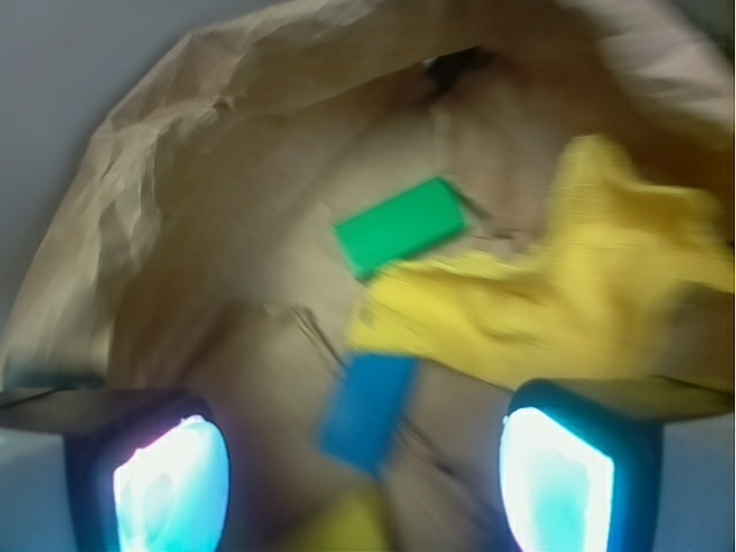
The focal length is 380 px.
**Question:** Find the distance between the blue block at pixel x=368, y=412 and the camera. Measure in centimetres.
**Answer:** 15.9 cm

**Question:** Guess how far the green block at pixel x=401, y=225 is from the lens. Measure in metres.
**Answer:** 0.181 m

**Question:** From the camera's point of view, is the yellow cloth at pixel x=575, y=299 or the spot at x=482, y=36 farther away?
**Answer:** the yellow cloth at pixel x=575, y=299

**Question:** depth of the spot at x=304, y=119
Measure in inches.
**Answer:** 6.9 in

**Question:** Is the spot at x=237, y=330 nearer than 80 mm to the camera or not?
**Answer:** no

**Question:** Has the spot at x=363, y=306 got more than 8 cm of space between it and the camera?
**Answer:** yes

